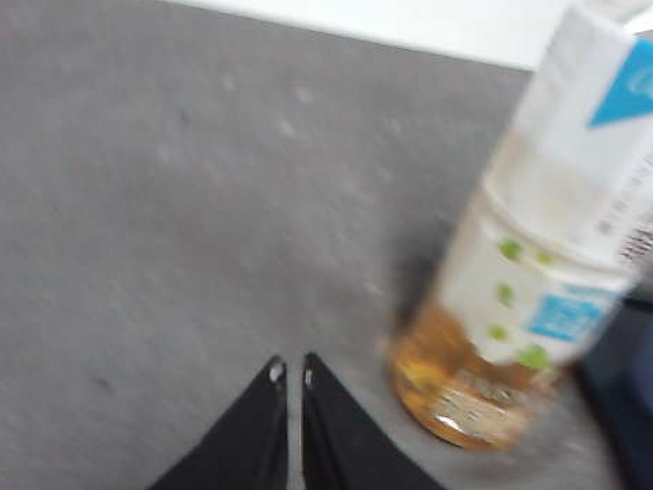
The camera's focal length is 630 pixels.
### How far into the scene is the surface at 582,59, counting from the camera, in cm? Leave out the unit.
18.9

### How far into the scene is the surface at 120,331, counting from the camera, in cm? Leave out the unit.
27.1

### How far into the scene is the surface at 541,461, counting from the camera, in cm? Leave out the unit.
27.7

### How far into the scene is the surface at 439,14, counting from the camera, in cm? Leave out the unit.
71.3

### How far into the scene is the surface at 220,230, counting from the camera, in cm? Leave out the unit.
34.3

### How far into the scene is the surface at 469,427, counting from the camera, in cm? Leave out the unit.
26.7

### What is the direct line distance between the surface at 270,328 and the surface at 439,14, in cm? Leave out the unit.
53.4

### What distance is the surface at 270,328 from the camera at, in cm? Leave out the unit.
29.6

